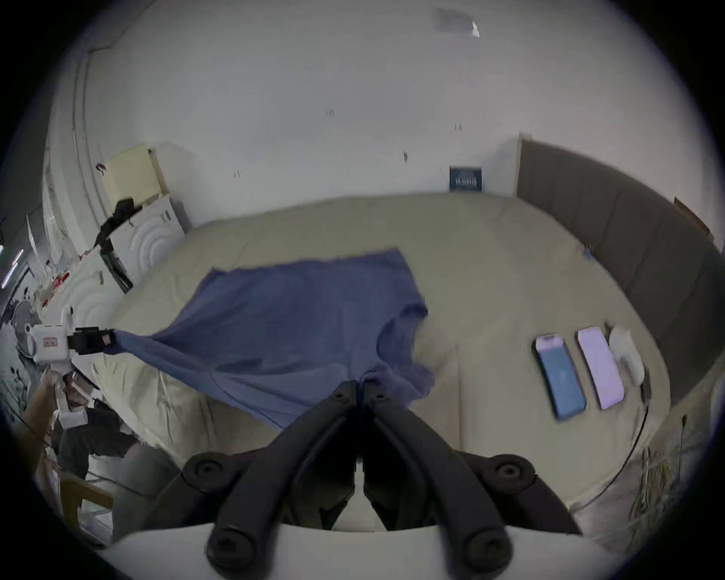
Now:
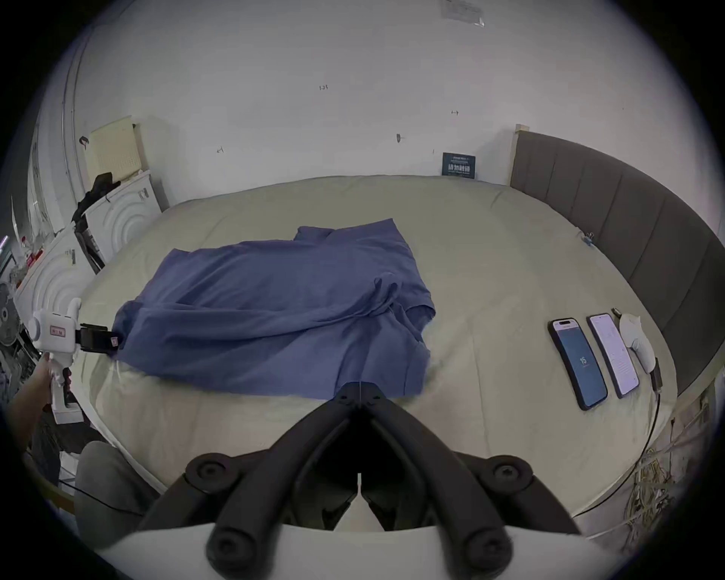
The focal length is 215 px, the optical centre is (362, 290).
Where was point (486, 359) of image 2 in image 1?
[470, 371]
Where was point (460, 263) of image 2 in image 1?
[457, 286]
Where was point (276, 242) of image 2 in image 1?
[298, 271]
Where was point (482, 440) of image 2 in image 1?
[461, 436]
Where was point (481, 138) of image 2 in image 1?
[486, 149]
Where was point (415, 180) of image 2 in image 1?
[424, 197]
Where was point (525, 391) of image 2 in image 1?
[503, 398]
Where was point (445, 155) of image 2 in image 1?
[452, 170]
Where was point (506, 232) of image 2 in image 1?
[504, 251]
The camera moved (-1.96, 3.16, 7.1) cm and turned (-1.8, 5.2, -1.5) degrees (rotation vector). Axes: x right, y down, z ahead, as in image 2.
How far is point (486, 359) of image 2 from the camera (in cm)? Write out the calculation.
In image 1: (470, 371)
Lens distortion: too large to triangulate
Depth by eye ≈ 22.6 cm
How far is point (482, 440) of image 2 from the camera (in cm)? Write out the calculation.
In image 1: (461, 436)
Lens distortion: too large to triangulate
Depth by eye ≈ 16.0 cm
